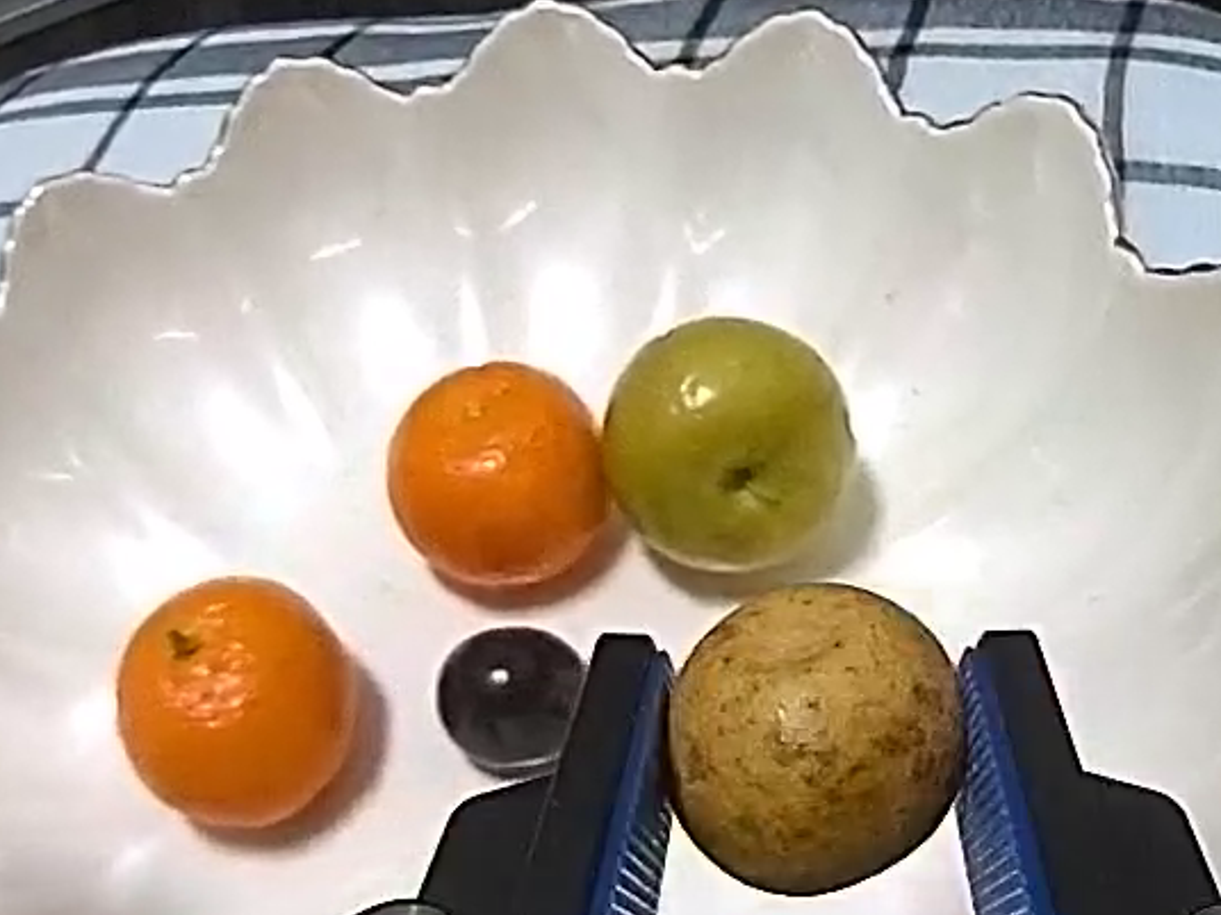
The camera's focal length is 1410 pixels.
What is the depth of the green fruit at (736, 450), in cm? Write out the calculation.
Physical size ≈ 4.5 cm
Endpoints: (608, 476), (851, 428)
Apparent size = √((851 − 608)² + (476 − 428)²) = 248 px
Depth = focal length × physical size / apparent size = 1410 × 4.5 / 248 = 25.6 cm
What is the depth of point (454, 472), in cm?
25.5
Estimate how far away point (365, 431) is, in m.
0.303
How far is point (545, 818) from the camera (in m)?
0.090
